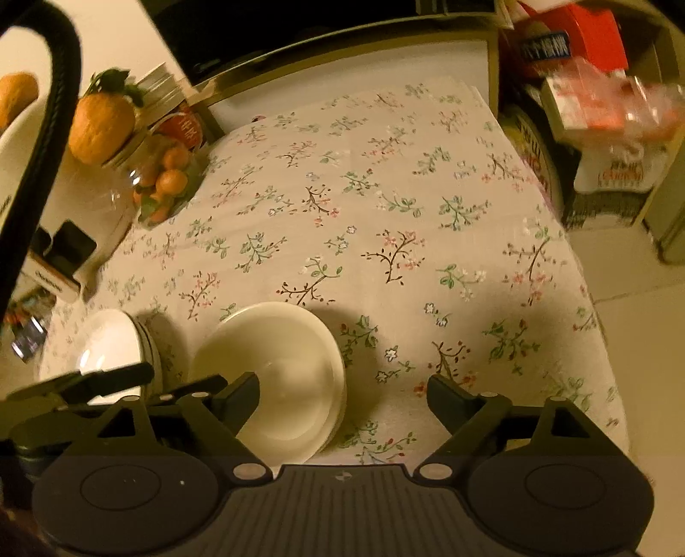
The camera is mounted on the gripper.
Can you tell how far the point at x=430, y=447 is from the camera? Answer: ~7.7 in
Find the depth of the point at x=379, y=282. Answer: ~10.4 in
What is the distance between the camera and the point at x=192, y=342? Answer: ~11.3 in
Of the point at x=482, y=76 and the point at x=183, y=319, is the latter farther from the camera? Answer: no
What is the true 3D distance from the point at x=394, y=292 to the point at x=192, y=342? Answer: ~7.9 in
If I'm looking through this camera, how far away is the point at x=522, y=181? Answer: ~10.5 in
